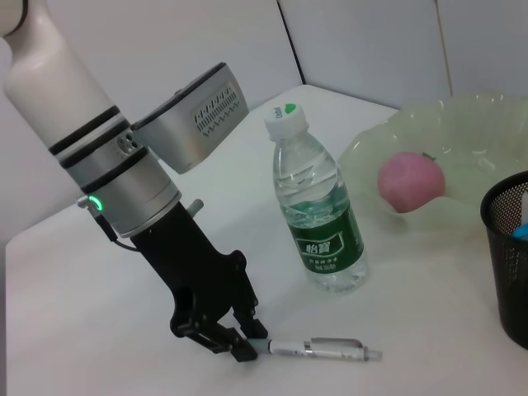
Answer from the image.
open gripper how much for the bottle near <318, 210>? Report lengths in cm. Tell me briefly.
Approximately 5.8 cm.
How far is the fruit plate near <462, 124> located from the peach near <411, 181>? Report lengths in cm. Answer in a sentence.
I'd say 13.5 cm.
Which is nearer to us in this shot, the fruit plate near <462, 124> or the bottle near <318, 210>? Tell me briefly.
The bottle.
